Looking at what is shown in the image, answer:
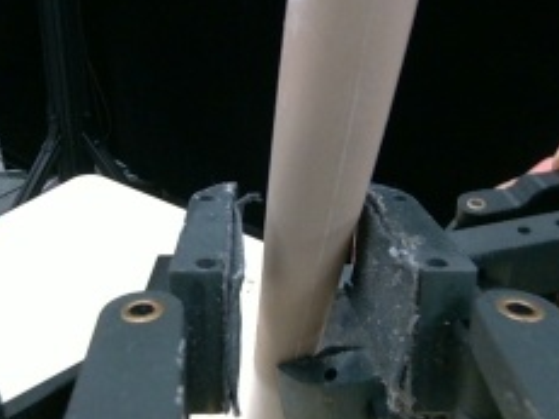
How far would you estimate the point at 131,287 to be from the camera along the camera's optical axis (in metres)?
0.48

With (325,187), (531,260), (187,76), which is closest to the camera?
(325,187)

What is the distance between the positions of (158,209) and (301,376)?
503 mm

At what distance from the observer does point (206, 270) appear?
82 mm

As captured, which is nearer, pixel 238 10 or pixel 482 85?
pixel 482 85

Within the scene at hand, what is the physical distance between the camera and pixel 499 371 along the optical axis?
64 millimetres

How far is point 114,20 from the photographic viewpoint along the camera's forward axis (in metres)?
1.25

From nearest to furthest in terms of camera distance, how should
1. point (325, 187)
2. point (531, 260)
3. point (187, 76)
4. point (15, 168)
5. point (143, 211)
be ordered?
1. point (325, 187)
2. point (531, 260)
3. point (143, 211)
4. point (187, 76)
5. point (15, 168)

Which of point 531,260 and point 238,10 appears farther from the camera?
point 238,10

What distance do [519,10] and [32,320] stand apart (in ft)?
2.71

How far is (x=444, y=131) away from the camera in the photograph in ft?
3.25

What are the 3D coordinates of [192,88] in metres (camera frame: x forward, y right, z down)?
(1.224, -0.208, -0.288)

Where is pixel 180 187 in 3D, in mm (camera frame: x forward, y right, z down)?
(1398, -268, -59)

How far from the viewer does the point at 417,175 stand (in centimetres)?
105.8

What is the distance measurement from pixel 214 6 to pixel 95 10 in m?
0.37

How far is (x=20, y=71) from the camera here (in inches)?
52.21

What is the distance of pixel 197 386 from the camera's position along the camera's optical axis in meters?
0.09

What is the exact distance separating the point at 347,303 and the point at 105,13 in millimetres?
1321

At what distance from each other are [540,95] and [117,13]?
3.093ft

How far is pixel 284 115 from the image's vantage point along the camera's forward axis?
8.4 centimetres

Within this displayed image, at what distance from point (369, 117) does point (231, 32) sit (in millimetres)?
1090

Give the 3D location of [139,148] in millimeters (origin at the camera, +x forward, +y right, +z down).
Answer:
(1417, -386, -167)

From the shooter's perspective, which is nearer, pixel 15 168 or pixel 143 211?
pixel 143 211
